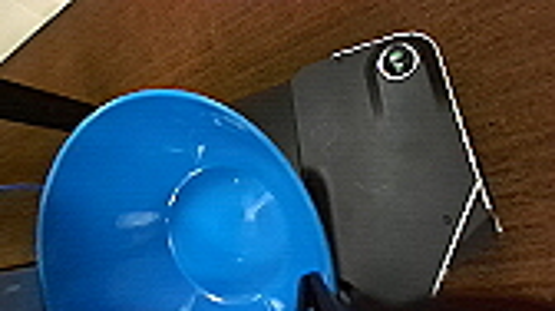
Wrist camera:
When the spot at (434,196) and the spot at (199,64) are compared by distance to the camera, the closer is the spot at (434,196).
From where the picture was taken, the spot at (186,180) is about 20 centimeters away.
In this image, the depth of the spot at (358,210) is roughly 42 centimeters.
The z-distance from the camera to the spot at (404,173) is 40 centimeters.
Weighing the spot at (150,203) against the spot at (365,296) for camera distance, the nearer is the spot at (150,203).
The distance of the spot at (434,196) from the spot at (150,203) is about 34 centimeters.
